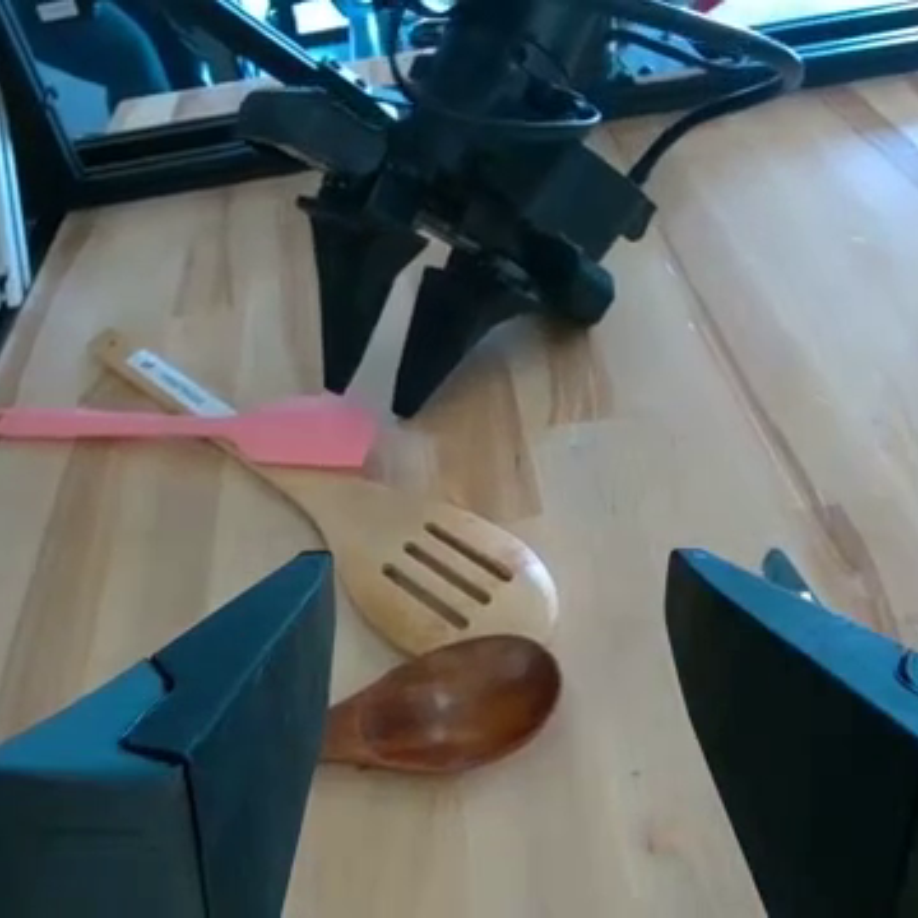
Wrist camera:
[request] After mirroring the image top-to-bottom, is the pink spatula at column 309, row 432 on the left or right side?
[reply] left
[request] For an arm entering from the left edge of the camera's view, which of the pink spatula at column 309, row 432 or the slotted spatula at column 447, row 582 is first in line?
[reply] the pink spatula
